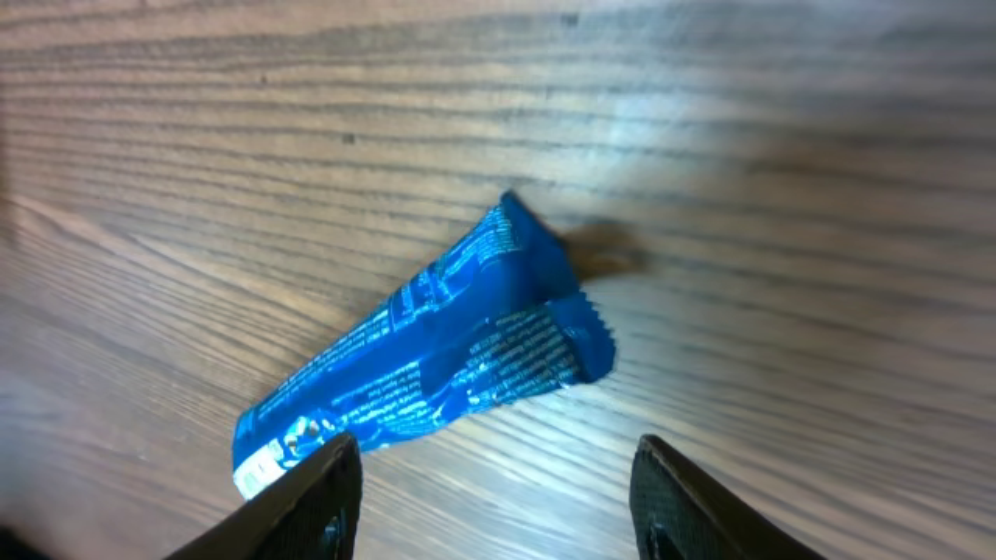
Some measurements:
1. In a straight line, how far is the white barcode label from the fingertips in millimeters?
Approx. 142 mm
